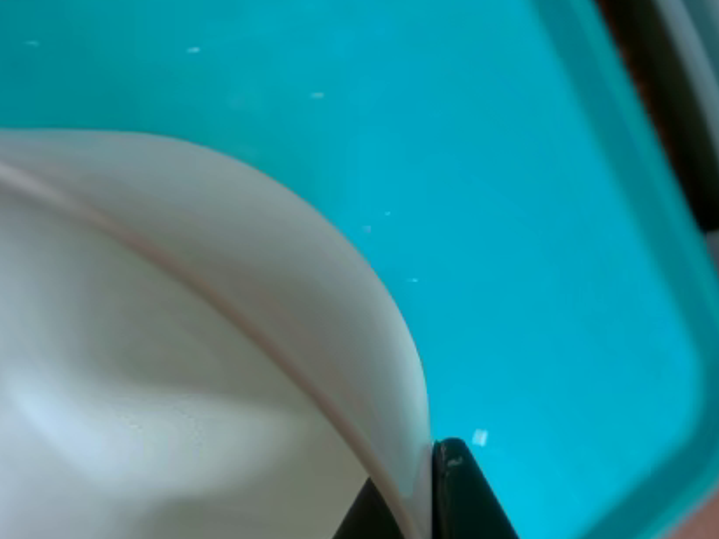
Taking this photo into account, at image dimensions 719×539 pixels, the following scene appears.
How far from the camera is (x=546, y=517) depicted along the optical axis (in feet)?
0.735

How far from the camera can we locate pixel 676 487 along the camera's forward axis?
0.763 feet

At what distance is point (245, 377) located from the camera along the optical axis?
132 millimetres

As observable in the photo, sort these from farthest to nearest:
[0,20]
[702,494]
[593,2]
1. [702,494]
2. [593,2]
3. [0,20]

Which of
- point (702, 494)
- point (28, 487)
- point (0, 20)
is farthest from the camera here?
point (702, 494)

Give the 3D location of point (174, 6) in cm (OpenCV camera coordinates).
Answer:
(-5.8, -8.3, 18.6)

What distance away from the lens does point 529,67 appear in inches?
8.42

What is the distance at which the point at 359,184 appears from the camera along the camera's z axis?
20.1cm

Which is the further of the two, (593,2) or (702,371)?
(702,371)

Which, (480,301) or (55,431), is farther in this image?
(480,301)

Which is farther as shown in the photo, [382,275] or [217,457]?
[382,275]

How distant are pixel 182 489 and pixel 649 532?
0.191 metres

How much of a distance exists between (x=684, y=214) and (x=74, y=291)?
0.216 meters

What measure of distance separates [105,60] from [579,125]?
170 mm

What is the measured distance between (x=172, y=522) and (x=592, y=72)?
20.7 cm

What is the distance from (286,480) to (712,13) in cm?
20.1

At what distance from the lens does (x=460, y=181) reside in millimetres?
209

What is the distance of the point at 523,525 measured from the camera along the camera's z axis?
0.222 m

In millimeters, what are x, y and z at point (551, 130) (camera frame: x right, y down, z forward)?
(76, -55, 217)

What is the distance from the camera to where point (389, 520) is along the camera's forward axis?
0.065 m

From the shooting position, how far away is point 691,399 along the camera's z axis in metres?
0.239

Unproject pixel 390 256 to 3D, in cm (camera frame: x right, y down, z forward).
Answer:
(1.2, -0.5, 20.4)

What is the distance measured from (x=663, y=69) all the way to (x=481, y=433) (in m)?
0.160
